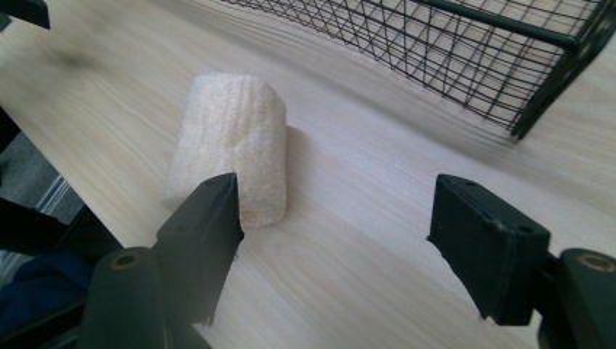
Q1. Estimate the true distance between the spot at (66, 194) and the spot at (615, 111). Use mm.
A1. 1506 mm

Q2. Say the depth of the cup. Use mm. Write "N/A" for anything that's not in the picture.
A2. N/A

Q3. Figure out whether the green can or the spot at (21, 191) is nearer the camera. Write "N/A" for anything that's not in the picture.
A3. N/A

Q4. Estimate the distance from the camera to the roll. Use mm. Write "N/A" for anything that's not in the picture.
A4. 160 mm

